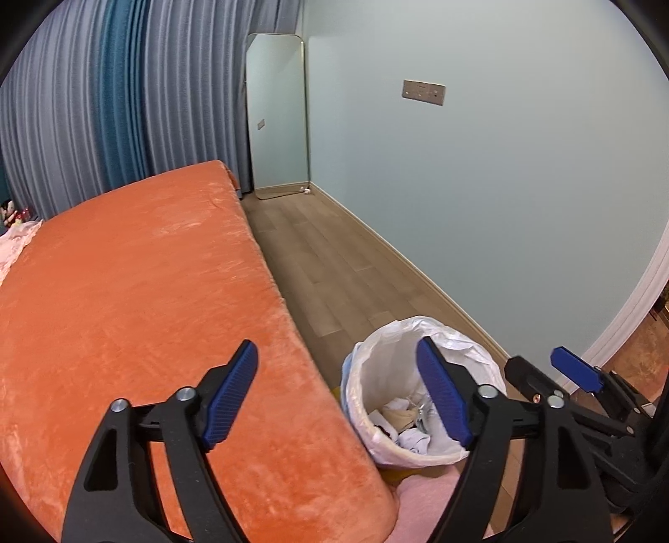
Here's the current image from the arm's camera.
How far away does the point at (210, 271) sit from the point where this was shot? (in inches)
It's 21.9 inches away.
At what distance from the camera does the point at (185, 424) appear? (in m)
0.062 metres.
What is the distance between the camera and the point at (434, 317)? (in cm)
Roughly 113.0 centimetres from the viewpoint.
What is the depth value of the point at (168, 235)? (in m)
Its depth is about 0.674 metres.
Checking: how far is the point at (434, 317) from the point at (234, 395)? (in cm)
Roughly 116.7 centimetres in a straight line.
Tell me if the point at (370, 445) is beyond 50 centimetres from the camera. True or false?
False.
